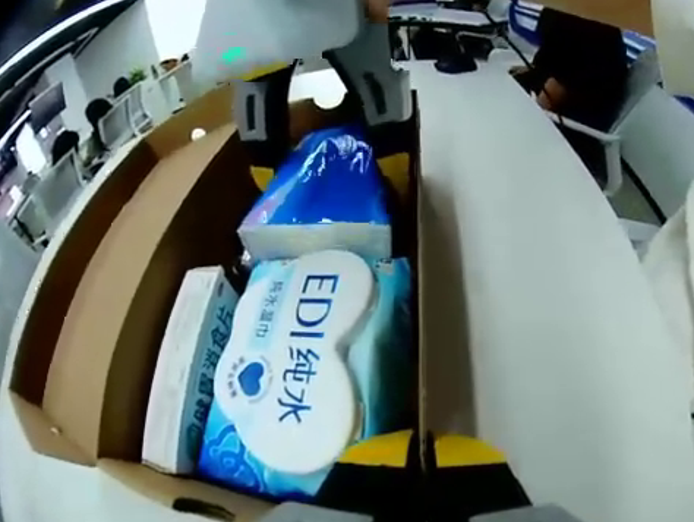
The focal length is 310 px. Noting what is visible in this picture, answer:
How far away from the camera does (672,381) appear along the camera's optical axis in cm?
11.6

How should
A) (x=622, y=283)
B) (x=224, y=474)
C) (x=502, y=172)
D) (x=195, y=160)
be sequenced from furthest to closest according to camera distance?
(x=502, y=172)
(x=195, y=160)
(x=622, y=283)
(x=224, y=474)

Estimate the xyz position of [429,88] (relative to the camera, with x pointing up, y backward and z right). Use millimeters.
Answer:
(298, -458, 123)

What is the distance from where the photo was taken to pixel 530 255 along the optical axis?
21.2 centimetres

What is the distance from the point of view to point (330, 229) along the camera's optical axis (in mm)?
175

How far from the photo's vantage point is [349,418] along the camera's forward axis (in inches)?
4.35

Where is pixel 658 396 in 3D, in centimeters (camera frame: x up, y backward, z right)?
(-8.8, -11.5, 21.0)

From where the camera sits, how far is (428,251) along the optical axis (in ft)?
0.766

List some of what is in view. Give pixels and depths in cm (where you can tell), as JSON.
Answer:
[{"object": "open cardboard shoe box", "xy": [100, 308]}, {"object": "slim white carton", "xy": [186, 367], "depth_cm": 14.1}, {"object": "white panel", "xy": [539, 279], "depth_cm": 19.8}]

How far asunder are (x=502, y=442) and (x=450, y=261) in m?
0.134

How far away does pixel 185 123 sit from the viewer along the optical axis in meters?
0.278

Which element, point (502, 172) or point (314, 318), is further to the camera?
point (502, 172)

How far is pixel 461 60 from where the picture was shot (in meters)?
0.507

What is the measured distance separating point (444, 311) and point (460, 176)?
0.155 meters

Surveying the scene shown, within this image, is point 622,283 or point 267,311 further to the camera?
point 622,283

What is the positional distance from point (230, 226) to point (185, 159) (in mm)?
97

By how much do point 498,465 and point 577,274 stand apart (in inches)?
7.58

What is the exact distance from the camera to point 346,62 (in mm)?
147
